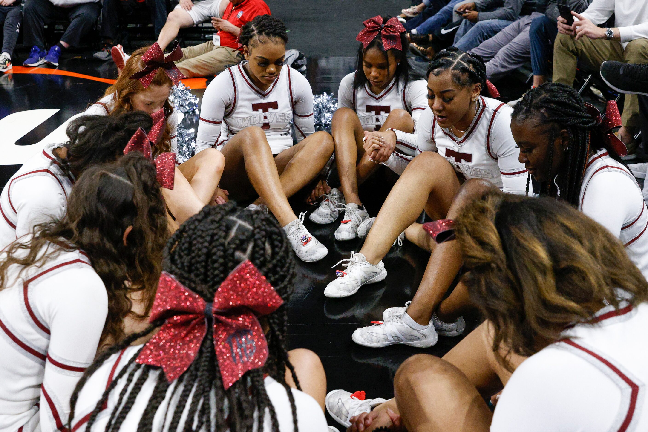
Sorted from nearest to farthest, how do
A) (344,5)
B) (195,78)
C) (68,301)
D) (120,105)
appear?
(68,301) → (120,105) → (195,78) → (344,5)

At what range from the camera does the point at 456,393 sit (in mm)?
1373

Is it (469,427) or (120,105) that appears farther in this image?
(120,105)

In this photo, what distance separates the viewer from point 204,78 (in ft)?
18.5

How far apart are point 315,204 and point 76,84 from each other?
3.39 m

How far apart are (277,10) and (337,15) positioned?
3.34 ft

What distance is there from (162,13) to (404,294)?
5.18 metres

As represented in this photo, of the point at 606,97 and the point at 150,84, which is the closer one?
the point at 150,84

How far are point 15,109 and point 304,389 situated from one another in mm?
4428

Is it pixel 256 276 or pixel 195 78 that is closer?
pixel 256 276

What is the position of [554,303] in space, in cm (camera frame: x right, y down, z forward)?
(44, 17, 106)

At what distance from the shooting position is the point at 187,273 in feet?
3.43

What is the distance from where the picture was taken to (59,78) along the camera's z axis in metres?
5.53

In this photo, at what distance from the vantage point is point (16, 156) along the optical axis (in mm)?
3736

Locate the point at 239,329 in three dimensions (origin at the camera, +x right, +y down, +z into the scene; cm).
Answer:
(-16, 21, 104)

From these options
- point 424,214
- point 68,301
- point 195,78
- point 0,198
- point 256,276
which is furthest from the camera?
point 195,78

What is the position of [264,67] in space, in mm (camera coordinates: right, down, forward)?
(-307, -768, 2893)

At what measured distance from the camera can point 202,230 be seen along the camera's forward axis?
1.06m

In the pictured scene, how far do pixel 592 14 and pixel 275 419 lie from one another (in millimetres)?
3835

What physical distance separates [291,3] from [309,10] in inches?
27.8

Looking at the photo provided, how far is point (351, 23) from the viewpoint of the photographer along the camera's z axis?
26.0 ft

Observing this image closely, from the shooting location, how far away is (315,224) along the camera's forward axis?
3.00 m

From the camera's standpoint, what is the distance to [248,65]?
2992 mm
